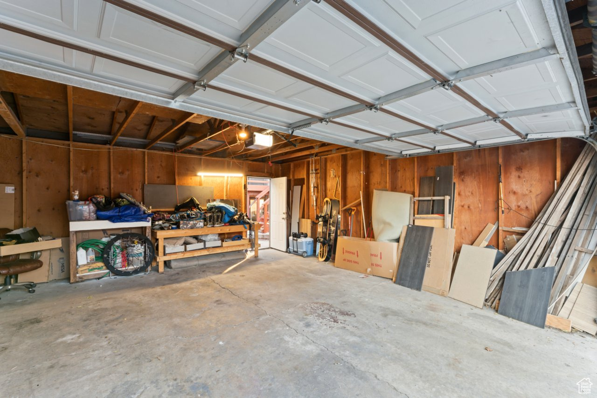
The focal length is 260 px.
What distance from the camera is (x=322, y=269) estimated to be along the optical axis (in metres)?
5.14

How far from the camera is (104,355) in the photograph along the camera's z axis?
2.31m

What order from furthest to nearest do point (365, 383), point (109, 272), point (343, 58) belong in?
point (109, 272), point (365, 383), point (343, 58)

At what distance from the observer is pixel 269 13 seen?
119cm

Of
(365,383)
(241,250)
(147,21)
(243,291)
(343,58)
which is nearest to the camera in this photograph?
(147,21)

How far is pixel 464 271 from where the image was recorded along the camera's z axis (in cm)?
379

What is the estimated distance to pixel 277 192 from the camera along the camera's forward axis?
23.7 ft

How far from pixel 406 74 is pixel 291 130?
156 centimetres

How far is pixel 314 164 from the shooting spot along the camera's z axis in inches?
260

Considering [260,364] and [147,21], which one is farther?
[260,364]

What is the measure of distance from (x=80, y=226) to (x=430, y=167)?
19.9 feet

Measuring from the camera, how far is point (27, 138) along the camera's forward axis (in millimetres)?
4539

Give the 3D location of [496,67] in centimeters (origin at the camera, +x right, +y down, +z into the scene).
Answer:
(125, -83, 164)

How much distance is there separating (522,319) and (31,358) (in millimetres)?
5021

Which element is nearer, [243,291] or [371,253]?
[243,291]

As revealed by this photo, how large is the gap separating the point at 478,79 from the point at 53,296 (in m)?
5.56

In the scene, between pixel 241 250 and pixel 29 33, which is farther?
pixel 241 250

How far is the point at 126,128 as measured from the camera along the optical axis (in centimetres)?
490

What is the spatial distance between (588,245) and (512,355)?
1.77 metres

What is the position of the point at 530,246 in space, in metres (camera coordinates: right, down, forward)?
(3.06, 0.62, 3.44)

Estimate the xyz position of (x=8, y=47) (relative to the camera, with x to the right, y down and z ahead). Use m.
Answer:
(-1.60, -0.83, 1.43)

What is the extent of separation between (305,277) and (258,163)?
390 cm

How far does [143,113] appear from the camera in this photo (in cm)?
320
